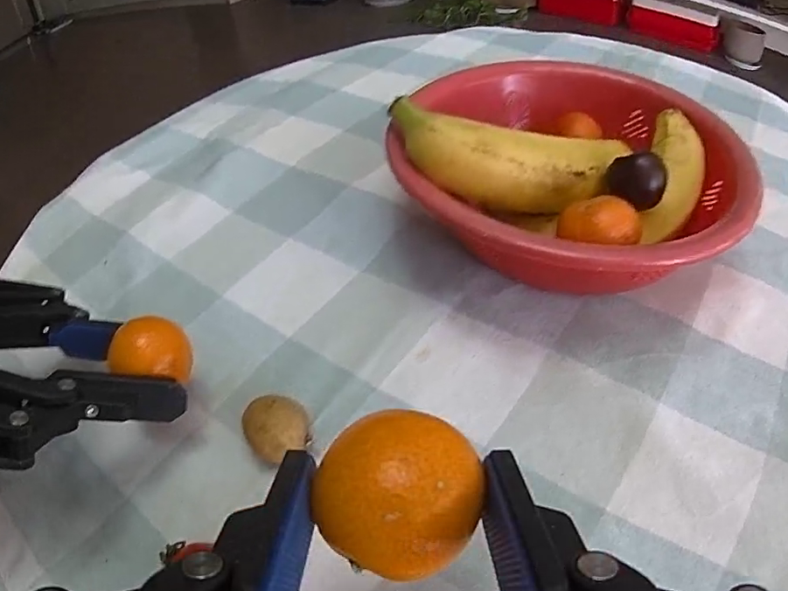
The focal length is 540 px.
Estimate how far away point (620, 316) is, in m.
0.237
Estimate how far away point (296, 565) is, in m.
0.093
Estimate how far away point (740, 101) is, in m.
0.376
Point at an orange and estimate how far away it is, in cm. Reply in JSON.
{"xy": [400, 493], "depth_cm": 10.2}
